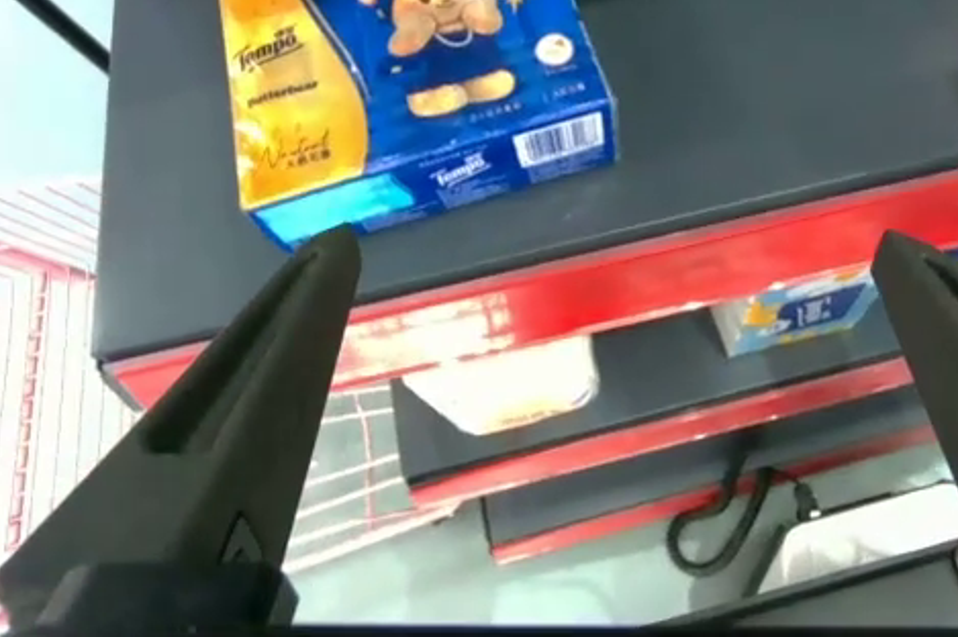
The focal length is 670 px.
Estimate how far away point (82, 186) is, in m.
0.651
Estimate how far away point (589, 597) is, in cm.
113.1
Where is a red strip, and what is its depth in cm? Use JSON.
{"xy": [775, 250], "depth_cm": 31.2}
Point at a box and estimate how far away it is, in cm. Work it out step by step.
Pixel: (409, 68)
Opposite edges: (232, 112), (580, 22)
Apparent span = √((580 - 232)² + (112 - 22)²) = 359 px
Actual span ≈ 15.4 cm
Depth = focal length × actual span / apparent span = 670 × 15.4 / 359 = 28.7 cm
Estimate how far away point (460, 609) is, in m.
1.141
